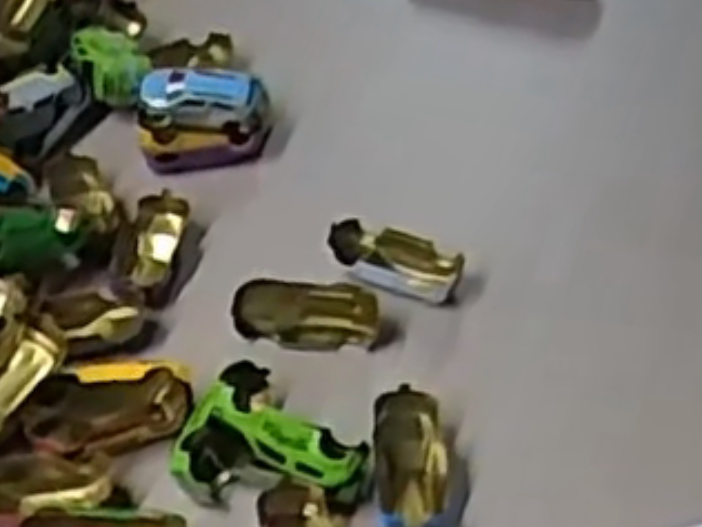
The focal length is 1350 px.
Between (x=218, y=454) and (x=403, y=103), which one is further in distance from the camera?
(x=403, y=103)

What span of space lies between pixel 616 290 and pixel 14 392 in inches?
11.23

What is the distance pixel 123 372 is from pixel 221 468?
0.199 ft

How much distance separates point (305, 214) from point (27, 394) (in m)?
0.179

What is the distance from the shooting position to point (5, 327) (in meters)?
0.562

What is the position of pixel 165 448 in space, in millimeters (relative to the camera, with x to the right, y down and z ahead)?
(-76, 75, 553)

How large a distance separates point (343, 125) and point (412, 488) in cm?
24.2

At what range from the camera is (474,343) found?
604 millimetres

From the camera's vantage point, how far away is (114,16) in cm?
77.2

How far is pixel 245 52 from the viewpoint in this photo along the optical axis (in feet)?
2.493

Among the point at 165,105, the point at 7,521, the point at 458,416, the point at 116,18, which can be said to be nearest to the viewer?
the point at 7,521

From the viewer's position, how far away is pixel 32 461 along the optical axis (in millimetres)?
538

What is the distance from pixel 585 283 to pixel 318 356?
14.2 cm

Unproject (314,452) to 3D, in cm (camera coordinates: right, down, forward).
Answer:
(-1.4, 7.3, 52.1)

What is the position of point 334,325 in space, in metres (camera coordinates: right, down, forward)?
(-0.007, 0.028, 0.605)

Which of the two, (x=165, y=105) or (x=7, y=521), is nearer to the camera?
(x=7, y=521)

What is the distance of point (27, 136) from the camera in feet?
2.282

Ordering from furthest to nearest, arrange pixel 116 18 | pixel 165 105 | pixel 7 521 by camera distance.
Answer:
1. pixel 116 18
2. pixel 165 105
3. pixel 7 521

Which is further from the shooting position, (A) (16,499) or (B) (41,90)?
(B) (41,90)

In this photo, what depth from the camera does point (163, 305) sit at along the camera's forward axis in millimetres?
626

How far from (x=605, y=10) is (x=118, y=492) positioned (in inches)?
15.98

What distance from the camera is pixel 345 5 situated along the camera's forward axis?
79.7cm

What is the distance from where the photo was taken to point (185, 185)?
27.25 inches
